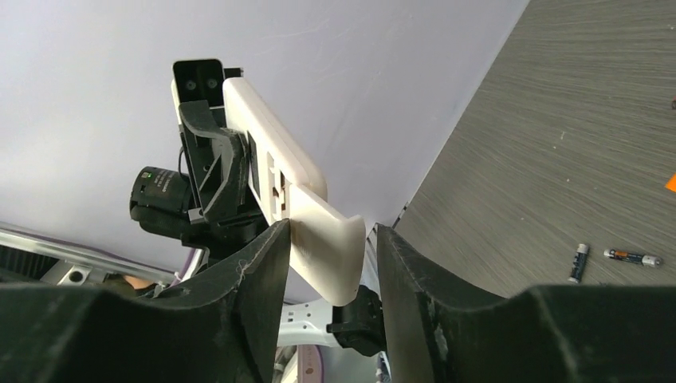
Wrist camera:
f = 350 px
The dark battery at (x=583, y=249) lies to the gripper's right.
